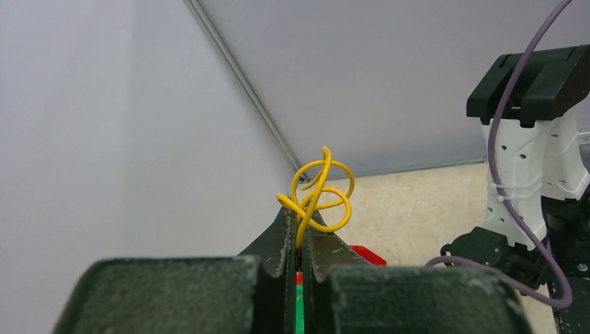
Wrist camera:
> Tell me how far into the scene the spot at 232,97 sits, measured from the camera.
97.8cm, roughly.
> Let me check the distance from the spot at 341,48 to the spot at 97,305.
Close to 87.2cm.
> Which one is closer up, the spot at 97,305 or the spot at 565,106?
The spot at 97,305 is closest.
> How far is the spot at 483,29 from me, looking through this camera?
I'd say 67.2cm.
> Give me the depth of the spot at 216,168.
It's roughly 89.0cm from the lens.
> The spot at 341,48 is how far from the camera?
Depth: 82.2cm.
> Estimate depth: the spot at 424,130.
Estimated at 89.6cm.
